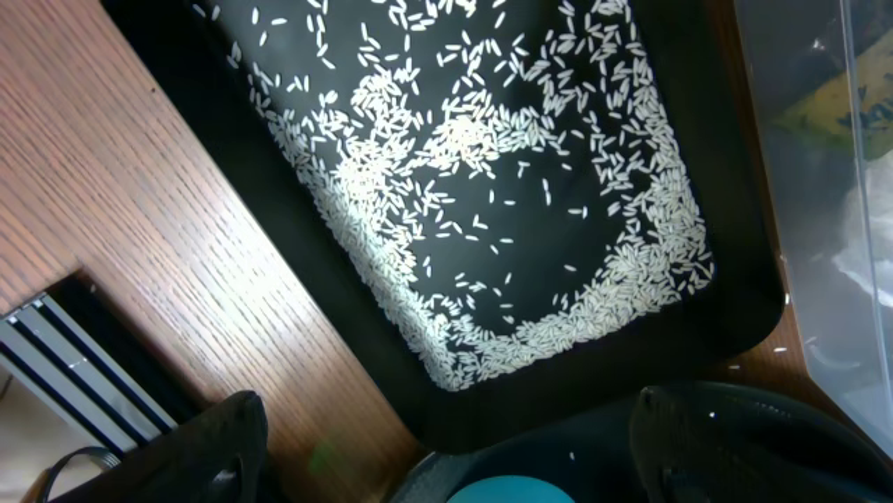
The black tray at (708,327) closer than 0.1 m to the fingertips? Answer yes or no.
no
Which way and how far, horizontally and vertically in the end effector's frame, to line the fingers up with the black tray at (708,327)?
right: 0.130 m, down: 0.061 m
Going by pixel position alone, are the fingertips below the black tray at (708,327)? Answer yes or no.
yes
